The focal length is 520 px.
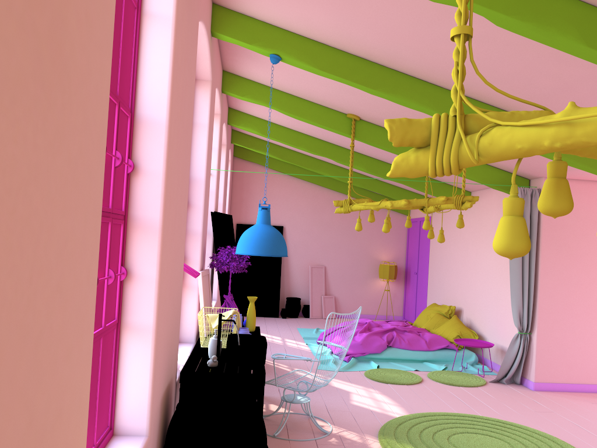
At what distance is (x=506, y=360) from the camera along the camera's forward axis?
7281 millimetres

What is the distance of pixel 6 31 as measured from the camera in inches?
39.1

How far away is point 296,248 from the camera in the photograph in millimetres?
12835

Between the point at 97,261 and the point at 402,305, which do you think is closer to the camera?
the point at 97,261

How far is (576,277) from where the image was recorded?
716 cm

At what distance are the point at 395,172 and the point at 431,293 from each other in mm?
9939

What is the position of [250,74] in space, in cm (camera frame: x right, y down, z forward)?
(-64, -206, 688)

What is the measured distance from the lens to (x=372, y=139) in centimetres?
725

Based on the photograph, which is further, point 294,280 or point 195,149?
point 294,280

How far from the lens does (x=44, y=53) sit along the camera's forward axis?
3.86 ft

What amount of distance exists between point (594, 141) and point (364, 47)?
13.1 feet

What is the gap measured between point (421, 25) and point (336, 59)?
1154mm

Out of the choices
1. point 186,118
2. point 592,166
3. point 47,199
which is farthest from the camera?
point 592,166

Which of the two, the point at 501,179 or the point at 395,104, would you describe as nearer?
the point at 395,104

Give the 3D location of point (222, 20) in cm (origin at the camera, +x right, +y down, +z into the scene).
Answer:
(-74, -204, 505)

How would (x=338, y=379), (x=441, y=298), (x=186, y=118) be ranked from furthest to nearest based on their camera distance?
(x=441, y=298) > (x=338, y=379) > (x=186, y=118)

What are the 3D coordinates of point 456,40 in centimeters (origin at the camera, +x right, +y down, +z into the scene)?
(48, -58, 159)

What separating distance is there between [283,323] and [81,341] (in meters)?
10.1

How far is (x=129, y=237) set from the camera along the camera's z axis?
292cm

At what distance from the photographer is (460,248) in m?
9.80

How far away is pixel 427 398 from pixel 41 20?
626cm

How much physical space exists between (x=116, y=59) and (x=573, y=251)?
6.67 metres

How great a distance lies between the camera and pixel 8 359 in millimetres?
1087
